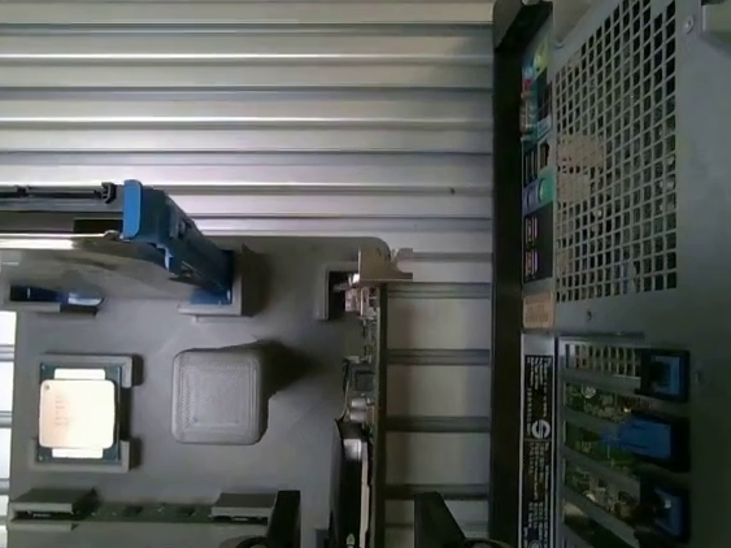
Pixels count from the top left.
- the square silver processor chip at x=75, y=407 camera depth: 28 cm
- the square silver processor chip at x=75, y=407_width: 4 cm
